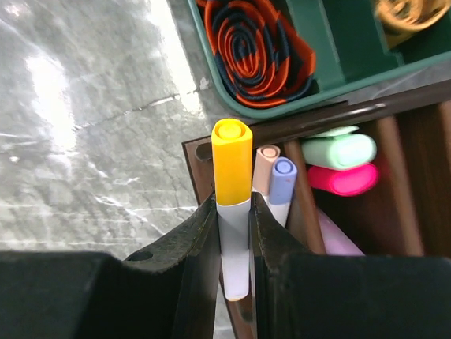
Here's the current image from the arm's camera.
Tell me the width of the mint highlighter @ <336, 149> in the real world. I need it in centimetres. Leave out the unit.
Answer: 2.0
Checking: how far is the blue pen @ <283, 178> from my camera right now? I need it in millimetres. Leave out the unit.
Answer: 159
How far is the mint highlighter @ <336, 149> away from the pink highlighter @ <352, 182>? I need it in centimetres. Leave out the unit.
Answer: 2.2
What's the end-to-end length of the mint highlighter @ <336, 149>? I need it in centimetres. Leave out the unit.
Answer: 3.7
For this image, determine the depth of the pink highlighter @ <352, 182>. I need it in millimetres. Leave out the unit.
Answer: 152
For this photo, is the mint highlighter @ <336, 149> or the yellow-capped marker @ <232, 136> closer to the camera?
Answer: yellow-capped marker
